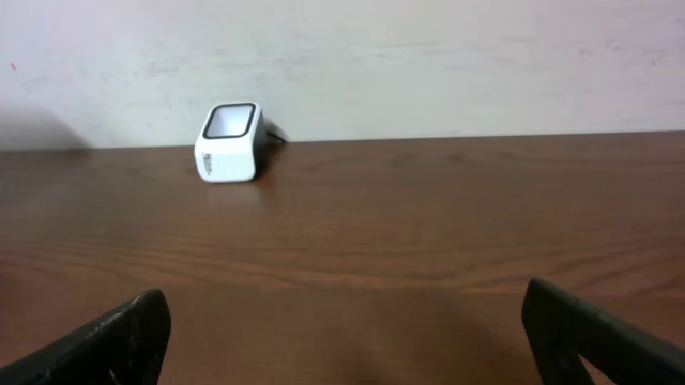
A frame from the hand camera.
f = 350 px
Does the spot at pixel 265,66 appear deeper in the image than the spot at pixel 619,302? (Y/N)

Y.

Would you say the spot at pixel 284,172 or the spot at pixel 211,354 is farther from the camera? Answer in a sentence.

Of the spot at pixel 284,172 and the spot at pixel 211,354, the one farther from the camera is the spot at pixel 284,172.

From the camera's point of view, is the spot at pixel 99,285 more than 0.2 m away? (Y/N)

Y.

Estimate depth: the spot at pixel 529,116. Answer in a sentence.

The range from the camera to the spot at pixel 529,116 is 0.567 m.

Quick sanity check: the spot at pixel 305,65 more than 0.7 m out from the camera? (Y/N)

N.

